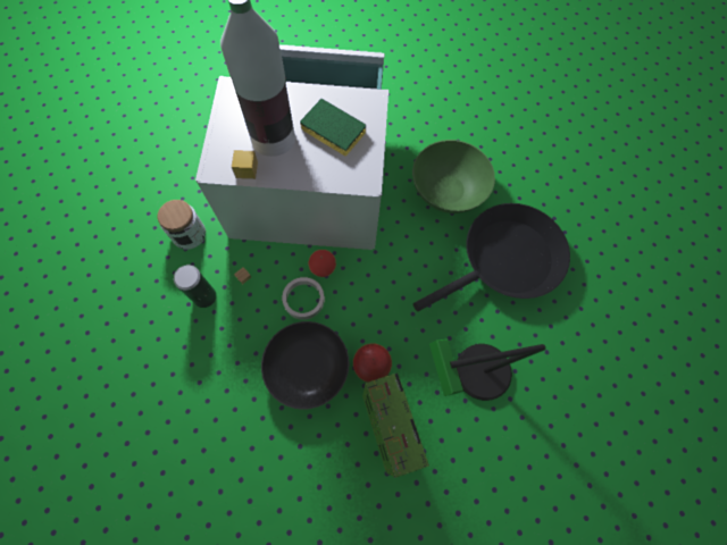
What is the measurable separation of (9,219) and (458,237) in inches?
42.33

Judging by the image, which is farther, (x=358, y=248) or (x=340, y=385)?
(x=358, y=248)

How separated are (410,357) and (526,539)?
1.356ft

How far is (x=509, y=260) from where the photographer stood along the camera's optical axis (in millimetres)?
1124

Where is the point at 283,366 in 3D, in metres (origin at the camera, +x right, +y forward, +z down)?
(-0.172, 1.021, 0.202)

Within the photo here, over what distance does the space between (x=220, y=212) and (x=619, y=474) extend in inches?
38.80

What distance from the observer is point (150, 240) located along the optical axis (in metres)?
1.123

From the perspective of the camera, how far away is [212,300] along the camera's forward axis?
105.7 cm

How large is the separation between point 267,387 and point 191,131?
708mm

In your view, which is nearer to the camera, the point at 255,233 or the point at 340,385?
the point at 340,385

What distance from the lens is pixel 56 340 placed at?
40.69 inches

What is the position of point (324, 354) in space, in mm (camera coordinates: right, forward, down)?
(-85, 1033, 179)

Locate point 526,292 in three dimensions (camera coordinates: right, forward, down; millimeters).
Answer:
(376, 1093, 46)

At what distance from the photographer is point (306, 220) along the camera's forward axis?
1.012 m

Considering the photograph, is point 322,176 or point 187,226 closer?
point 322,176

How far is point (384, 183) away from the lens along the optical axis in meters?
1.195

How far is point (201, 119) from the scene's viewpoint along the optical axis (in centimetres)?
124.9

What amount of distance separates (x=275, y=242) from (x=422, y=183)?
0.387 m

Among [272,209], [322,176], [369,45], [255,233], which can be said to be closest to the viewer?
[322,176]

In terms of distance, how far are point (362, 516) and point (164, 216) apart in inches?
29.33

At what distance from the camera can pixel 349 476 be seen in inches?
37.48

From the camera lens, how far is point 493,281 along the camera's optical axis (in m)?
1.105

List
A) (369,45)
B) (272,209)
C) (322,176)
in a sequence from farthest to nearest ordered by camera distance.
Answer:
(369,45), (272,209), (322,176)
